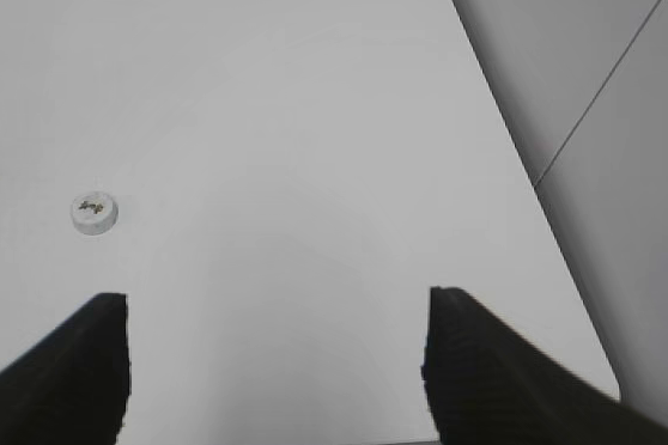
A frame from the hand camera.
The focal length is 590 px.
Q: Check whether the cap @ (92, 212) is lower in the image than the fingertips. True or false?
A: False
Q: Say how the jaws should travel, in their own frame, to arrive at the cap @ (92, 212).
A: 4.8in to the left, 3.6in down, 10.4in forward
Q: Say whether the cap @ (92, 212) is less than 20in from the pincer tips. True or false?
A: True
